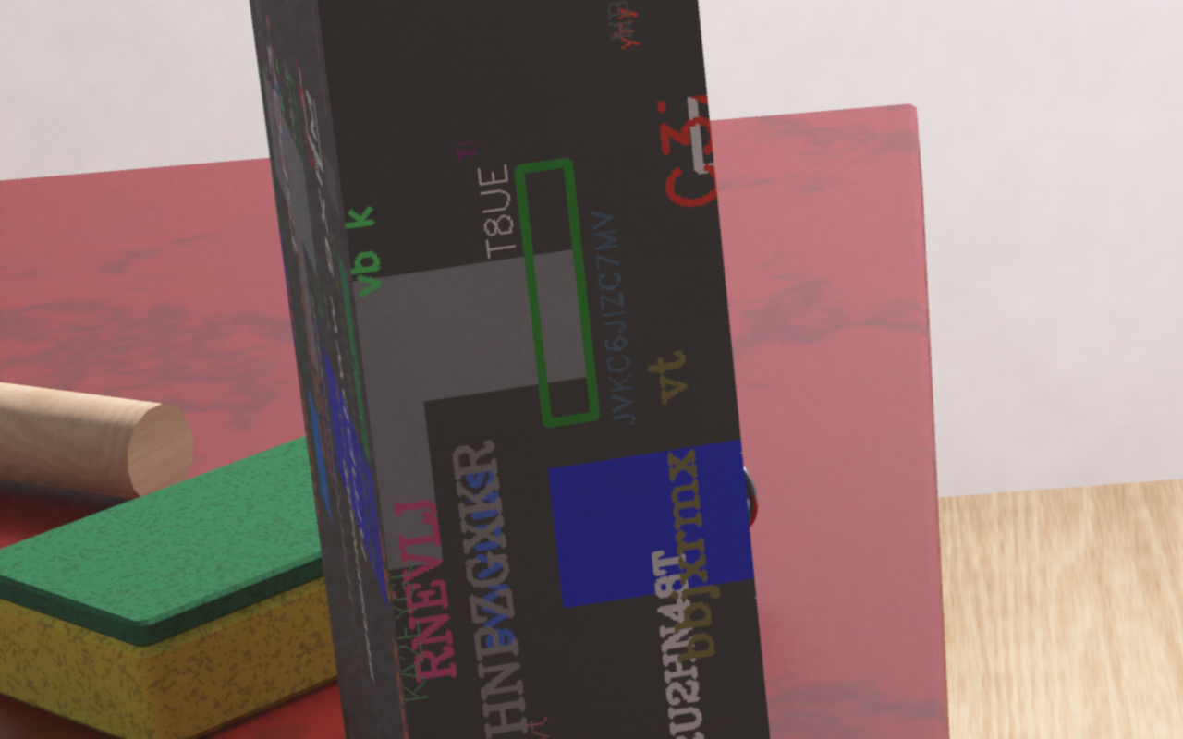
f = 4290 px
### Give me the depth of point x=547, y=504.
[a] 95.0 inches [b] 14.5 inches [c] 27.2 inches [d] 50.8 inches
c

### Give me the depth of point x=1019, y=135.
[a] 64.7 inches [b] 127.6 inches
b

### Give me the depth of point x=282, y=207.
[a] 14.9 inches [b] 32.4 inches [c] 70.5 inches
b

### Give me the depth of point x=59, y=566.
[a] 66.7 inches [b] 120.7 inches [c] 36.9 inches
c

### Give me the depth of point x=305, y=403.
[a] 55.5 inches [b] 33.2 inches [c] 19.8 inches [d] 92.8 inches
b

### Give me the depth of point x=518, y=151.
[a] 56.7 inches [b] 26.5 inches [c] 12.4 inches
b

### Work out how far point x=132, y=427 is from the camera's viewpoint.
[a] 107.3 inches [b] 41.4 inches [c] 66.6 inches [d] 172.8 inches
b

